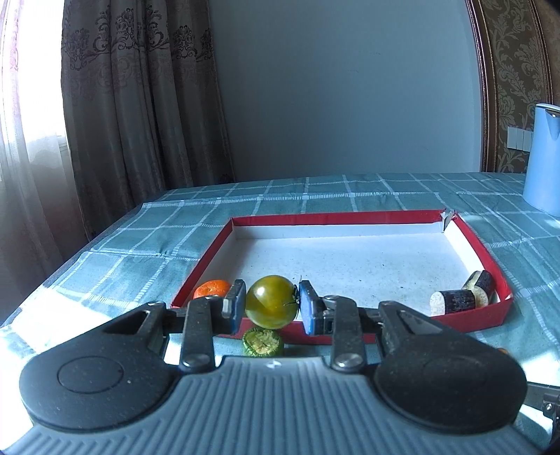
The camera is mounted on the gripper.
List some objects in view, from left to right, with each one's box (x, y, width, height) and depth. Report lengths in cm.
1. patterned curtain: [62, 0, 171, 237], 78.3 cm
2. red white box: [172, 210, 340, 134], 29.8 cm
3. green cucumber piece: [242, 327, 42, 30], 18.0 cm
4. eggplant piece: [430, 289, 46, 27], 17.6 cm
5. eggplant piece: [462, 270, 34, 38], 17.5 cm

